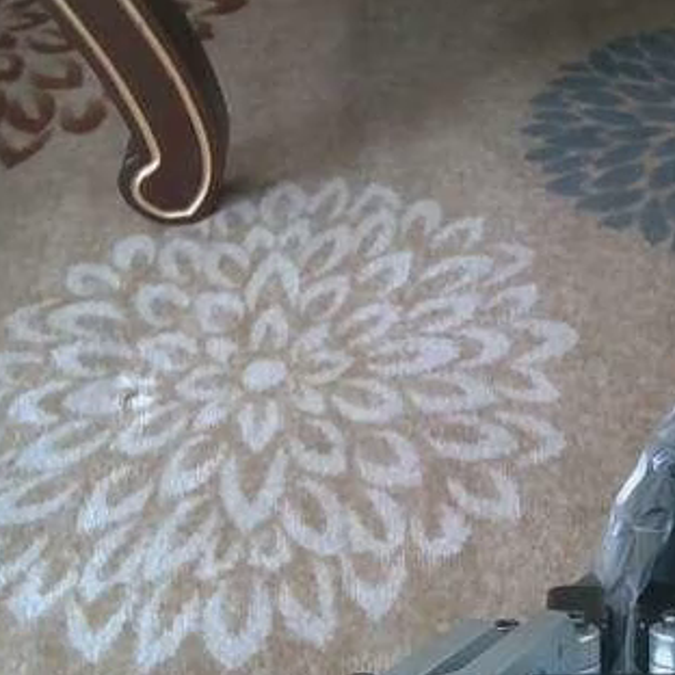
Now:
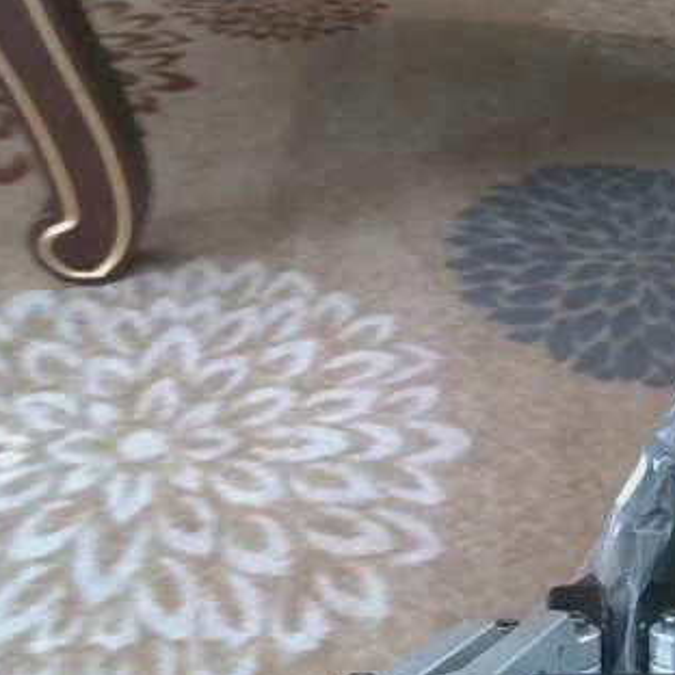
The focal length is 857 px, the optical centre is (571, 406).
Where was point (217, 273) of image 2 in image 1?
[302, 196]
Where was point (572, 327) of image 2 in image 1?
[664, 206]
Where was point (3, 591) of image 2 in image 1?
[164, 525]
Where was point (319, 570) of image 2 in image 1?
[450, 477]
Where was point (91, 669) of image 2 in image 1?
[258, 589]
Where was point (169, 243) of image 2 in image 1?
[250, 171]
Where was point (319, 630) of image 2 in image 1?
[460, 534]
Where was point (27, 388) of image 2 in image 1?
[147, 332]
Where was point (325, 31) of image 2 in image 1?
out of view
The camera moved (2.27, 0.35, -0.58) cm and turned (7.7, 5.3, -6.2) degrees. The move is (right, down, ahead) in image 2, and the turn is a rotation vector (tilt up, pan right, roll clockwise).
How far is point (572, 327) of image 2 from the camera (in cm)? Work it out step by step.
In image 1: (664, 206)
Lens distortion: small
With the camera's turn undone = (664, 206) rotated by (-7.7, -5.3, 6.2) degrees = (598, 332)
Parallax in x = 598 − 572 = 26 px
Pixels from centre = 598 − 571 = 27 px
Depth = (focal length × move right − pixels from centre × move ahead) / parallax = (857 × 2.27 − 27 × (-0.58)) / 26 = (1945.39 − (-15.66)) / 26 = 1961.05 / 26 = 75.4 cm
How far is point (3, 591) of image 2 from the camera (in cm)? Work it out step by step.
In image 1: (164, 525)
Lens distortion: too large to triangulate
Depth ≈ 51.6 cm
